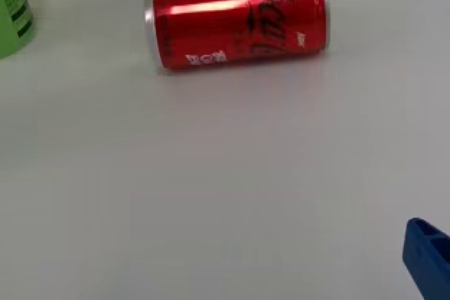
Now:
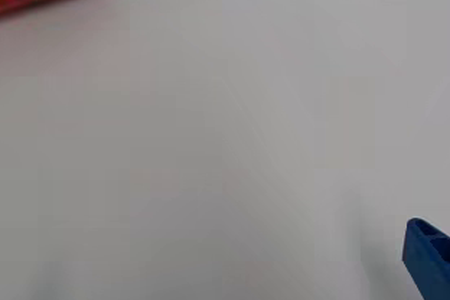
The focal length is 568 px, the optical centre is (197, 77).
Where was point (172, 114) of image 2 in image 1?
[373, 160]
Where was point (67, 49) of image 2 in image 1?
[283, 98]
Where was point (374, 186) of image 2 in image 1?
out of view
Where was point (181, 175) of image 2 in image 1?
[378, 207]
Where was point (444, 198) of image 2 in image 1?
out of view
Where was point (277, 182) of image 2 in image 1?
out of view
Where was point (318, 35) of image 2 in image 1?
out of view
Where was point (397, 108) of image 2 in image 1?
out of view
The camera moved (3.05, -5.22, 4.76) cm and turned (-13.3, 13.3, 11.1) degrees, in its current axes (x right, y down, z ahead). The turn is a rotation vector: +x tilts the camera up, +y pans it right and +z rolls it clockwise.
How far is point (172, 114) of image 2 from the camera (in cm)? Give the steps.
Same point in image 1: (373, 160)
Lens distortion: small
With the camera's turn undone = (373, 160) rotated by (13.3, -13.3, -11.1) degrees = (235, 6)
Disparity in y = 6 - 114 = -108 px
Pixels from centre = 6 - 77 = -71 px
Depth = (focal length * move down - pixels from centre * move ahead) / disparity = (568 * (-5.22) - (-71) * 4.76) / (-108) = (-2964.96 - (-337.96)) / (-108) = -2627 / (-108) = 24.3 cm
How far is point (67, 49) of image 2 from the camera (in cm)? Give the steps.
Same point in image 1: (283, 98)
Lens distortion: small
With the camera's turn undone = (283, 98) rotated by (13.3, -13.3, -11.1) degrees = (140, -39)
Disparity in y = -39 - 49 = -88 px
Pixels from centre = -39 - 77 = -116 px
Depth = (focal length * move down - pixels from centre * move ahead) / disparity = (568 * (-5.22) - (-116) * 4.76) / (-88) = (-2964.96 - (-552.16)) / (-88) = -2412.8 / (-88) = 27.4 cm
